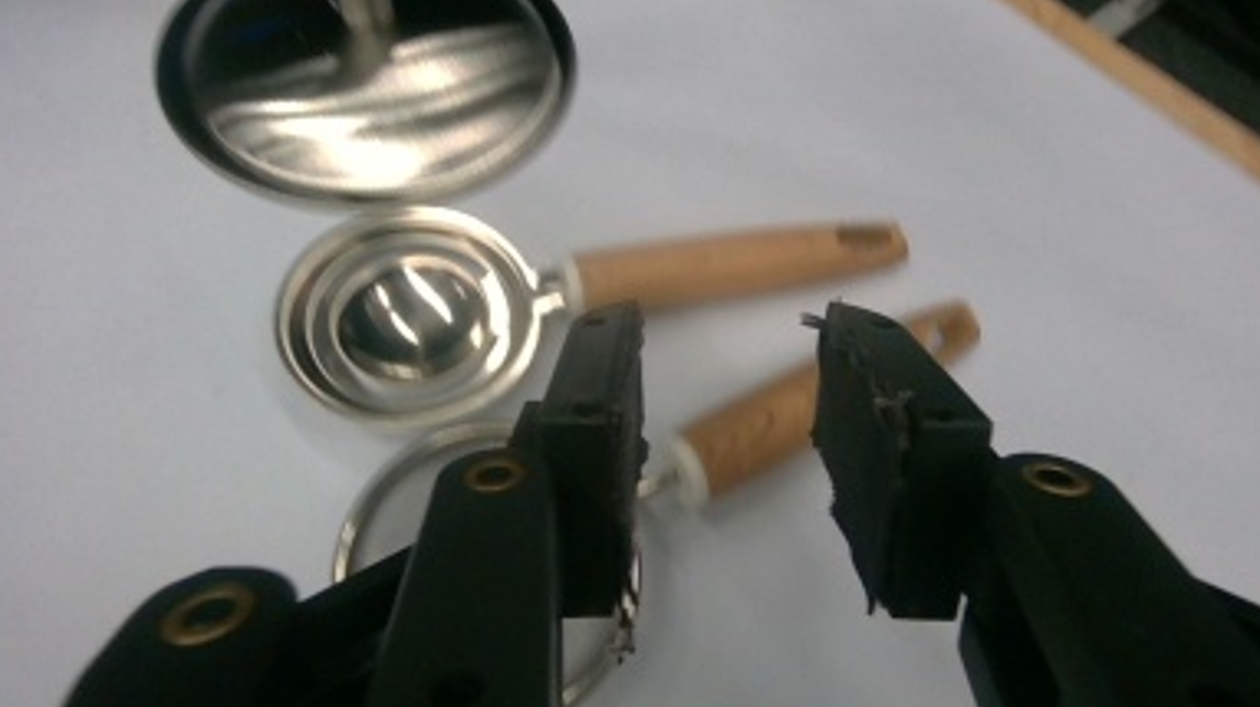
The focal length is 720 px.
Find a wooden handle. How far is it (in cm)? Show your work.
Position in the image: (689, 271)
Endpoints: (738, 234), (746, 290)
Size in pixels = sqrt((746 - 738)^2 + (290 - 234)^2) = 57 px
True size ≈ 1.8 cm
Depth = focal length * true size / size in pixels = 720 * 1.8 / 57 = 22.7 cm
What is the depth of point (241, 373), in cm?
20.7
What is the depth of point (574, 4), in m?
0.30
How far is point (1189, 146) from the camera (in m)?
0.32
